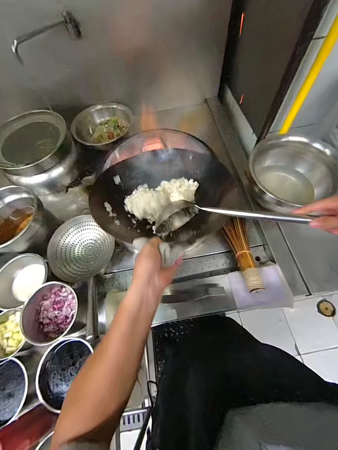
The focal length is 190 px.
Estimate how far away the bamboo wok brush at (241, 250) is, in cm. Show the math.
Edges: (232, 218), (254, 291)
Actual size across the line of sight: about 25.1 cm
Size in the image = sqrt((254 - 232)^2 + (291 - 218)^2) = 76 px
Distance from the camera = focal length * actual size / size in the image = 190 * 25.1 / 76 = 62.8 cm
